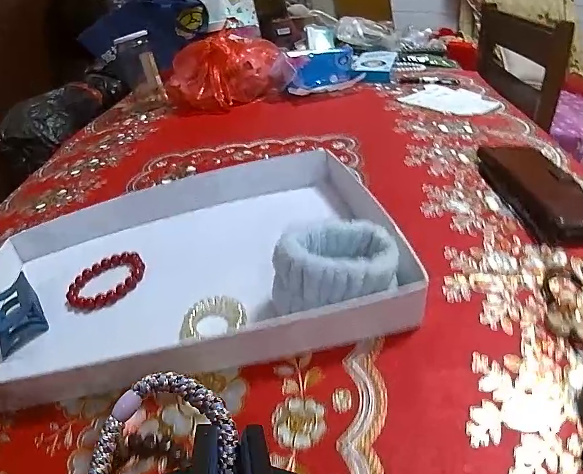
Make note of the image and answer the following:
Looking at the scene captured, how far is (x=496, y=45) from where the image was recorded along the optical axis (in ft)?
2.73

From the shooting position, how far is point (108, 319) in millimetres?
274

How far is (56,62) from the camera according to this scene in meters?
1.26

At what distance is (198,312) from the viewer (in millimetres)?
262

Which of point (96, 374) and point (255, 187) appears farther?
point (255, 187)

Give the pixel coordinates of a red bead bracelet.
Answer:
(106,279)

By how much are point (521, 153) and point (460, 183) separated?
9.9cm

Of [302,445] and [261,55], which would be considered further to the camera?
[261,55]

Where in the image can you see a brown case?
[545,196]

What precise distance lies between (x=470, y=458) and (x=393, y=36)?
3.367 feet

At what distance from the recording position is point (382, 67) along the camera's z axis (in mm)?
758

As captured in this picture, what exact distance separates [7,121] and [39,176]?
0.35 meters

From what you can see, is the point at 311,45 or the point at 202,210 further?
the point at 311,45

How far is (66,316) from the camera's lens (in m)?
0.28

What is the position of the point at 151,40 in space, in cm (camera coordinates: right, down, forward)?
(-28.2, -45.2, 81.2)

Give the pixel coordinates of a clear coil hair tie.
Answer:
[213,316]

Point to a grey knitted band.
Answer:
(335, 263)

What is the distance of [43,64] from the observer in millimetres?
1197

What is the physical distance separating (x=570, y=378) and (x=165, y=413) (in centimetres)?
24.0

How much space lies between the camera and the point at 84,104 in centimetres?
98.3

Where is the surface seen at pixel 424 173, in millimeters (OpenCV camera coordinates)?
(138, -70, 412)

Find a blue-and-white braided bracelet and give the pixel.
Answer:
(143, 434)
